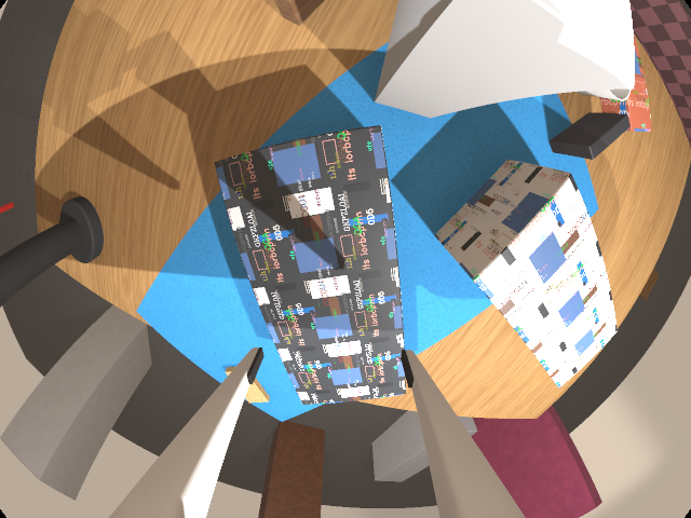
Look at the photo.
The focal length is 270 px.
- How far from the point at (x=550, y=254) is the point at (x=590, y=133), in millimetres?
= 141
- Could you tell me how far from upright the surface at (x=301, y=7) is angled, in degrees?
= 0
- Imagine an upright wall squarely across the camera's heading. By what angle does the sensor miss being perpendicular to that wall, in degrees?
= 24
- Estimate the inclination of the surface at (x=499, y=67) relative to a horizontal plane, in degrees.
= 90
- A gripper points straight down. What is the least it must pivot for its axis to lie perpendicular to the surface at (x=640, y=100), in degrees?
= 0
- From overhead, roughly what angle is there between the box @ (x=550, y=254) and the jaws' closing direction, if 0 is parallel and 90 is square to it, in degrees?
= 42
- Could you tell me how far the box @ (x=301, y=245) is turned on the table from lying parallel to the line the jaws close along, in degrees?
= 80
